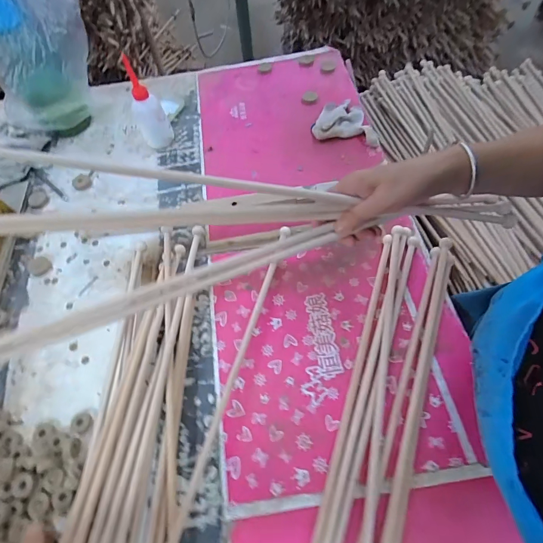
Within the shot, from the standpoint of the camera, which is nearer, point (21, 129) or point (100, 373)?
point (100, 373)

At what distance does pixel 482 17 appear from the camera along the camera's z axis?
1395 mm

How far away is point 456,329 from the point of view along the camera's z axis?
0.49m

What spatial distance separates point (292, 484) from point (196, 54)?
185.9 cm

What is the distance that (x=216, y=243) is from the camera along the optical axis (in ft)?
1.91

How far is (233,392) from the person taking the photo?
0.47 m

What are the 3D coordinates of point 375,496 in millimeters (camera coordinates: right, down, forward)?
(119, 259, 397)

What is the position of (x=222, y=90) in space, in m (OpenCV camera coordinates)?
(-0.115, -0.420, 0.802)

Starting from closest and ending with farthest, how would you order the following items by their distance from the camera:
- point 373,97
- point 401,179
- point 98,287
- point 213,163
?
point 401,179 → point 98,287 → point 213,163 → point 373,97

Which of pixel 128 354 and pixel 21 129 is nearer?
pixel 128 354

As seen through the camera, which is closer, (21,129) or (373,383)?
(373,383)

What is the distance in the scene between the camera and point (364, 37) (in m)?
1.43

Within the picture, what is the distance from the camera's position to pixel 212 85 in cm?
82.1

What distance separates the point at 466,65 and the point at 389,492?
1.79 m

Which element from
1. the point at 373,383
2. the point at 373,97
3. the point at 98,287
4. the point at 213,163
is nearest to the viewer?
the point at 373,383

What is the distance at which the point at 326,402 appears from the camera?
45.5cm

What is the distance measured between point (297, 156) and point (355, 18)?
3.587 feet

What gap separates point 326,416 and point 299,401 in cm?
3.8

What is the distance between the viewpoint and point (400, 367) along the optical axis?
0.47 m

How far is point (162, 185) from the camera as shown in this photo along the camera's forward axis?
0.67 metres

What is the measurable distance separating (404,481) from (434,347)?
0.17 metres

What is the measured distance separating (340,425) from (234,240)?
1.057 ft

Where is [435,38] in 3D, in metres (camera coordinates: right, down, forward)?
(0.674, -0.959, 1.419)
